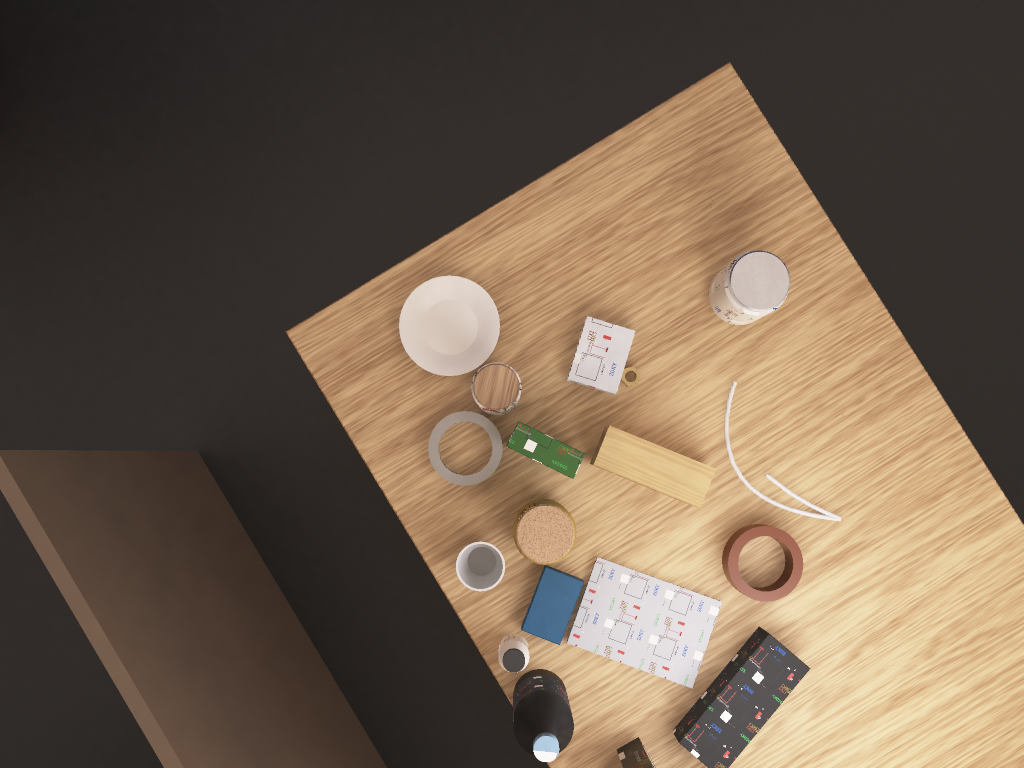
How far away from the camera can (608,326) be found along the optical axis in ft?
5.545

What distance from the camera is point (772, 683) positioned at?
63.82 inches

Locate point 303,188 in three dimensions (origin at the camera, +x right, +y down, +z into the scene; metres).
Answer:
(-0.417, -0.391, 2.397)

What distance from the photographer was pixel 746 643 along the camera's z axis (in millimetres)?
1683

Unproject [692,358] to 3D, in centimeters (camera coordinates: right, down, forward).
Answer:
(25.8, -3.6, 171.4)

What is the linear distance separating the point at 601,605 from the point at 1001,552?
573mm

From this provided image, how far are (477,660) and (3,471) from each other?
3.743 ft

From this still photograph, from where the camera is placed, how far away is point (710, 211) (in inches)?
67.97

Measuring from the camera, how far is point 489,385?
1580 mm

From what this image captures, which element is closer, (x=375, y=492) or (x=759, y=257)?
(x=759, y=257)

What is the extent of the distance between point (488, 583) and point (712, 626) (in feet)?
1.064

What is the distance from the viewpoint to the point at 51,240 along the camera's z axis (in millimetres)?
2390

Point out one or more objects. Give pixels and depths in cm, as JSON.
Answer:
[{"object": "bottle", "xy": [542, 714], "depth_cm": 146.7}, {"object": "box", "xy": [601, 355], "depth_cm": 168.8}]

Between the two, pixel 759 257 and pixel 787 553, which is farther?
pixel 787 553

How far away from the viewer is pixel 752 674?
1622mm

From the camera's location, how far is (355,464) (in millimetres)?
2365

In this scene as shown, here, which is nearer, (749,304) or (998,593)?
(749,304)

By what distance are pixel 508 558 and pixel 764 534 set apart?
0.358 meters
